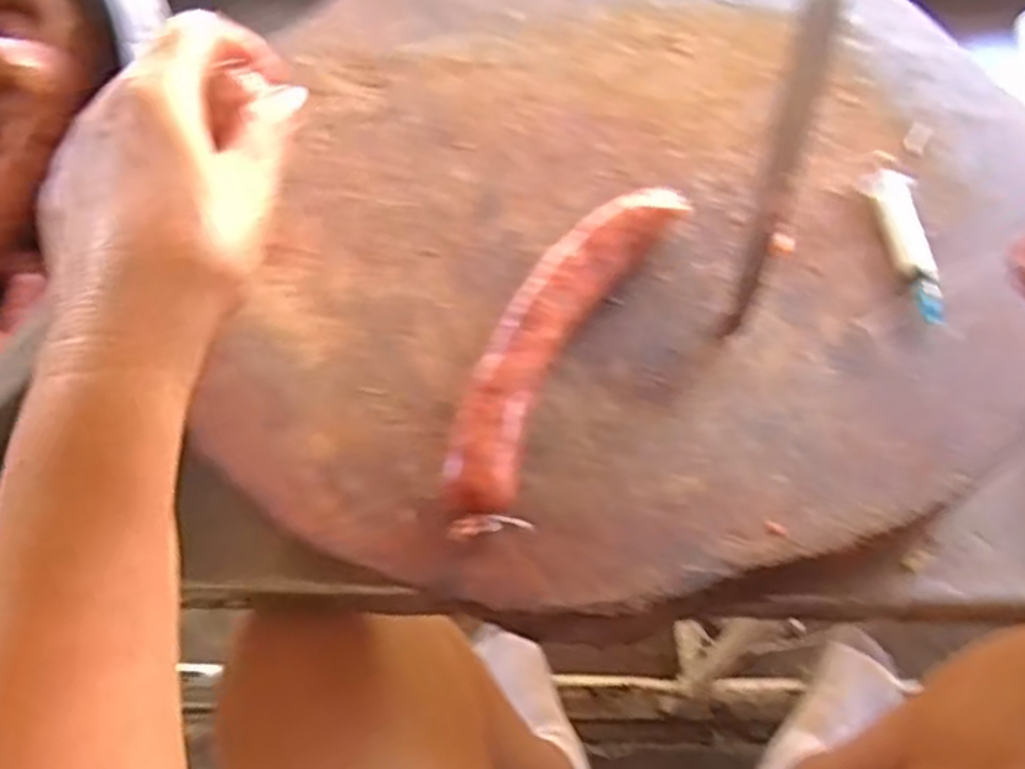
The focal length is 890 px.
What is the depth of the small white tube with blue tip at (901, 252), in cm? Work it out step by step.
Edge pixels: (880, 167), (941, 322)
True size: about 8.2 cm
Size in pixels = sqrt((941 - 880)^2 + (322 - 167)^2) = 167 px
Depth = focal length * true size / size in pixels = 890 * 8.2 / 167 = 43.7 cm
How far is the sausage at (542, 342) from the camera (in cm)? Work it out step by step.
Edge pixels: (635, 191), (455, 542)
True size: about 18.0 cm
Size in pixels = sqrt((635 - 455)^2 + (542 - 191)^2) = 394 px
Depth = focal length * true size / size in pixels = 890 * 18.0 / 394 = 40.7 cm
